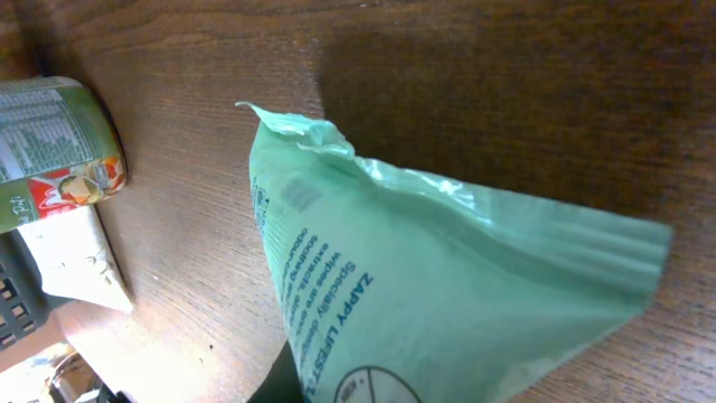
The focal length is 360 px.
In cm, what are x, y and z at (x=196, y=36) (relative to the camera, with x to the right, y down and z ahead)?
(-5.2, -5.3, 11.7)

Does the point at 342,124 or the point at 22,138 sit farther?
the point at 22,138

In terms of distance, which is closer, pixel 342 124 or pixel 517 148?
pixel 517 148

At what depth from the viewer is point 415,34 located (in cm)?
7.4

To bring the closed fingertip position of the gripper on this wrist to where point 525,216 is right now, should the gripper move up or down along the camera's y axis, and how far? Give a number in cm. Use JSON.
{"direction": "up", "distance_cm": 3.2}

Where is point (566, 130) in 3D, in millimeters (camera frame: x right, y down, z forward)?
(37, -12, 63)

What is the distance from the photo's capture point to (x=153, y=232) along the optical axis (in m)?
0.21

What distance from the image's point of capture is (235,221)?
146 mm

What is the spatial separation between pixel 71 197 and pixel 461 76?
0.632 ft

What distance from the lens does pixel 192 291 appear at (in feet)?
0.68

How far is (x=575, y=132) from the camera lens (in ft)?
0.21

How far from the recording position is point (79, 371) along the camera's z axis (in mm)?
2102

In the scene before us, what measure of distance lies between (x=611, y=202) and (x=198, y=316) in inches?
8.55

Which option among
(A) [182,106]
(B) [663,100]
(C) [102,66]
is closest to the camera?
(B) [663,100]

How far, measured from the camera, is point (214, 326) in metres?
0.21

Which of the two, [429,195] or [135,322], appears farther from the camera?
[135,322]

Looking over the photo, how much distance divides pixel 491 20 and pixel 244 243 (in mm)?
120

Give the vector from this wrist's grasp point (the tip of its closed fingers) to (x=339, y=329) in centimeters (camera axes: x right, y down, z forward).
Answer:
(-0.3, -1.1, -2.8)

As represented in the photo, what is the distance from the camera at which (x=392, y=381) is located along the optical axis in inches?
2.39

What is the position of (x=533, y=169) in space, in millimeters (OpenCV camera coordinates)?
(34, -6, 69)

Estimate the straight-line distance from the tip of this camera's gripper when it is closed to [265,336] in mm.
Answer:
89

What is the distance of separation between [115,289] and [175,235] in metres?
0.14

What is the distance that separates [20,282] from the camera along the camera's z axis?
1.466ft

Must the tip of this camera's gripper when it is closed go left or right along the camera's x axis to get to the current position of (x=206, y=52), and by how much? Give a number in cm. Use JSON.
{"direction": "left", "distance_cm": 4.8}

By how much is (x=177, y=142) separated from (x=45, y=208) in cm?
7.9

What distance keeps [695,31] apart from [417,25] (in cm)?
4.3

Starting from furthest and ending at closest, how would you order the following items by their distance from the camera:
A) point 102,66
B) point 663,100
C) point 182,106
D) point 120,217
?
point 120,217
point 102,66
point 182,106
point 663,100
